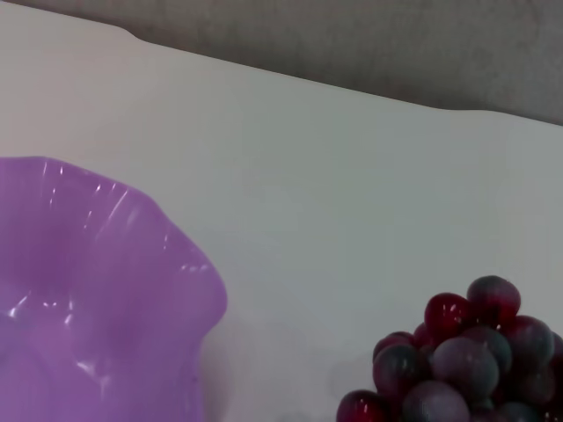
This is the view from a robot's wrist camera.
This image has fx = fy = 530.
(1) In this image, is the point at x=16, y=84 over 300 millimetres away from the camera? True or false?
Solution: True.
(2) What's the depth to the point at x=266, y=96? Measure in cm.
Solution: 48.5 centimetres.
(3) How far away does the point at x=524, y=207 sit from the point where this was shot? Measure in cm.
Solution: 36.9 centimetres.
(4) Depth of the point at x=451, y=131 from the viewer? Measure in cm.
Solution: 46.2 centimetres.
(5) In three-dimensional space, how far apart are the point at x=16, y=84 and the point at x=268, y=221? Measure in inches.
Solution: 10.7 inches.
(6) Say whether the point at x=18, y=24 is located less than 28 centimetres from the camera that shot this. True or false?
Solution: False.
